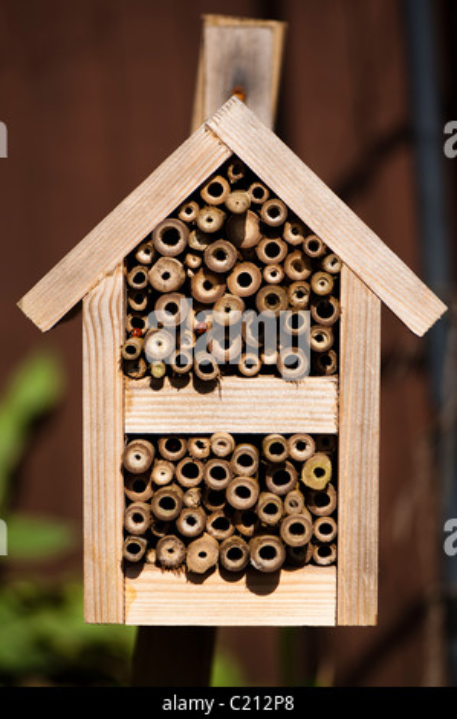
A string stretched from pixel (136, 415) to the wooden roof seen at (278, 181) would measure 13 cm.
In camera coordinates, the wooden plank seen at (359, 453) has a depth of 55 cm.
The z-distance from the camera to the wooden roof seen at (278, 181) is 54 cm.
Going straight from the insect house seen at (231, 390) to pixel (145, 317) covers 6 cm.
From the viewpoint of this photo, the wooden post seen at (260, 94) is 61 cm away.
